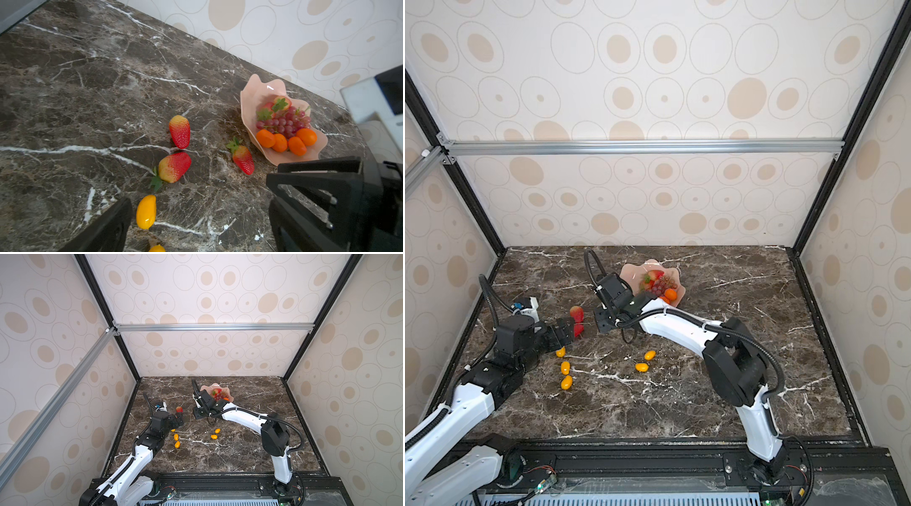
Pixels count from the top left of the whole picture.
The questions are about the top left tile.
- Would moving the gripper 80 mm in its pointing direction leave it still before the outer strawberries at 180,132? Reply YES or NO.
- YES
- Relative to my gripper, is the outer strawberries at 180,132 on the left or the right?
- left
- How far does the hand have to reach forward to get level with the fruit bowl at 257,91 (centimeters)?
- 31.9 cm
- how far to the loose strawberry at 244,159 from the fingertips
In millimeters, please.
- 208 mm
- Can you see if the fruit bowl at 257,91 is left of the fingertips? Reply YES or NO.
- NO
